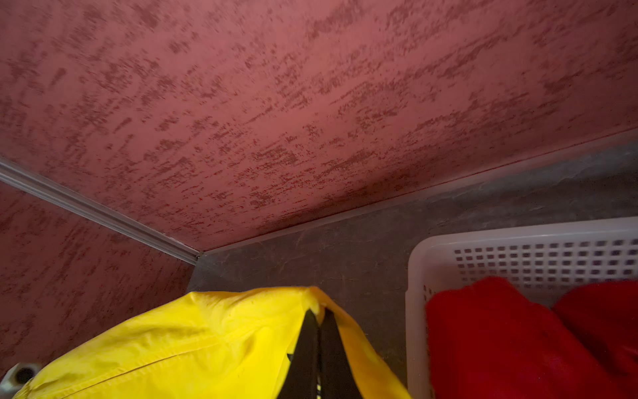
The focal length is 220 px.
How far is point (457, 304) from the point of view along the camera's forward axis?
217 mm

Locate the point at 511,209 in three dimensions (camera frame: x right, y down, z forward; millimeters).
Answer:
(299, 21, 339)

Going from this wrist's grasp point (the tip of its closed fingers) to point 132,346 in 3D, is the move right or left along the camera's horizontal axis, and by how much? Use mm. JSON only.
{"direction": "left", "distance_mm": 159}

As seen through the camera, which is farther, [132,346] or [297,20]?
[297,20]

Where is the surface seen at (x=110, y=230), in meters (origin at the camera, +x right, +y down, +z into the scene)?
(-0.582, 0.096, 0.635)

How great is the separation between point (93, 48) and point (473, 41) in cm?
46.7

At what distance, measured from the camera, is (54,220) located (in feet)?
1.801

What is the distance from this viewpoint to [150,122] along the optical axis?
14.72 inches

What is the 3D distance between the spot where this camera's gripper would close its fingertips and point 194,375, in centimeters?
16.0

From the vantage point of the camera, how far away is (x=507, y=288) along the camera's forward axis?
225mm

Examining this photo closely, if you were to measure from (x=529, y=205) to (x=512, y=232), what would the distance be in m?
0.145

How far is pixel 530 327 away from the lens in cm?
18.7

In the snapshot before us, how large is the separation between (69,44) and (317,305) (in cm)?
43.4

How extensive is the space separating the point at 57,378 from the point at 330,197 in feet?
1.401

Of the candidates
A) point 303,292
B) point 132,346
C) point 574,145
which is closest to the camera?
point 303,292

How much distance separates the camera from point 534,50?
0.846 feet

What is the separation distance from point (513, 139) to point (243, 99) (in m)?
0.421

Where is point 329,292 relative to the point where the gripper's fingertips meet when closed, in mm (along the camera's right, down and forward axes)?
(30, 125, 337)

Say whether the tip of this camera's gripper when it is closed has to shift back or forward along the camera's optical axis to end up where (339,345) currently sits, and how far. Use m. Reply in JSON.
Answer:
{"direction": "back", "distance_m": 0.022}

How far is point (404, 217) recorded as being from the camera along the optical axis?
0.427m

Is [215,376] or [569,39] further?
[569,39]

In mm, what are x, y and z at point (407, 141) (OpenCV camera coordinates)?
(151, -82, 366)

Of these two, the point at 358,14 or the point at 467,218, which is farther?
the point at 467,218

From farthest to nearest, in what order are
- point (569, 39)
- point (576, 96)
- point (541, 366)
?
point (576, 96)
point (569, 39)
point (541, 366)

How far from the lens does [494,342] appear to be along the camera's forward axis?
0.607ft

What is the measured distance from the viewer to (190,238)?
73.2 cm

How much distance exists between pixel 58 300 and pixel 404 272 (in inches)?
30.50
